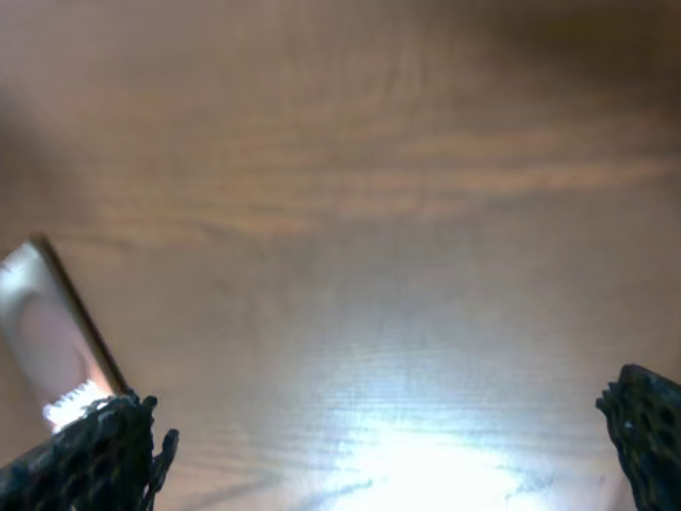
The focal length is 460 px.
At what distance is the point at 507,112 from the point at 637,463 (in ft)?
0.842

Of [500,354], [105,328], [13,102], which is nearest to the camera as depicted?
[500,354]

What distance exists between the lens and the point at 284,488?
1.117ft

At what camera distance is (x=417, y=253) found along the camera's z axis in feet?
1.025

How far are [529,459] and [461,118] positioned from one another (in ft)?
0.751

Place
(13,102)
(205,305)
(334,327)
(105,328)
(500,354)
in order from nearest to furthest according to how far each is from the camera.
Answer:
(500,354)
(334,327)
(205,305)
(105,328)
(13,102)

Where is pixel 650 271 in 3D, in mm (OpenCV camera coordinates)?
(192, 10, 273)

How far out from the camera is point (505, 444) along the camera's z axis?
11.71 inches

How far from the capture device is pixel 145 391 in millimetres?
372

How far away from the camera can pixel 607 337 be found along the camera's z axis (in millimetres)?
280

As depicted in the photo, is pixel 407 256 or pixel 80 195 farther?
pixel 80 195

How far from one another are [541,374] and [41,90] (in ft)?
1.486

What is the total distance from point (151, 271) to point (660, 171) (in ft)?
1.199

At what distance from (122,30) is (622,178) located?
38.9cm

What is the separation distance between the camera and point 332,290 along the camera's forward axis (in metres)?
0.329

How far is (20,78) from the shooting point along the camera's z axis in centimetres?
40.5

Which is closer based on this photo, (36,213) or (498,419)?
(498,419)

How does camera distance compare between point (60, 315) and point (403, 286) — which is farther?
point (60, 315)

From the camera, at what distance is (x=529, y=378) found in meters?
0.293

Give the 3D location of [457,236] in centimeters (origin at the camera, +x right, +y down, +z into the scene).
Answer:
(7.9, -1.3, 30.5)

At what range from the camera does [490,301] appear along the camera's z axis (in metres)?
0.299

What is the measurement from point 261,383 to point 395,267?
13.2cm

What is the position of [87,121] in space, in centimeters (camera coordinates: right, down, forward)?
(-20.8, -11.0, 38.6)
